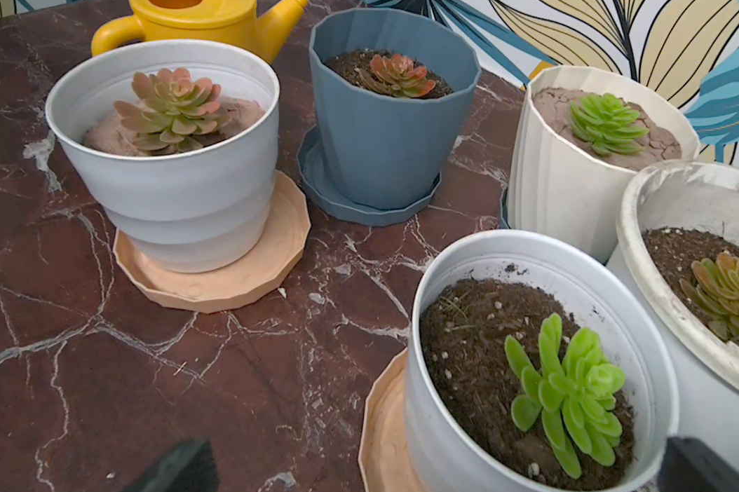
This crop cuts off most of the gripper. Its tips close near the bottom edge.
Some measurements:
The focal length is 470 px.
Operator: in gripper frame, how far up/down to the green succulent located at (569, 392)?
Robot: down: 82 mm
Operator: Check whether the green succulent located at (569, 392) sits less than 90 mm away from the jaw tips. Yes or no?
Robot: no
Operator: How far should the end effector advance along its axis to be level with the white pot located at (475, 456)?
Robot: around 59 mm
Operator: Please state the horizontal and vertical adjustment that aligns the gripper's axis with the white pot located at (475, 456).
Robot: right: 14 mm, then down: 79 mm
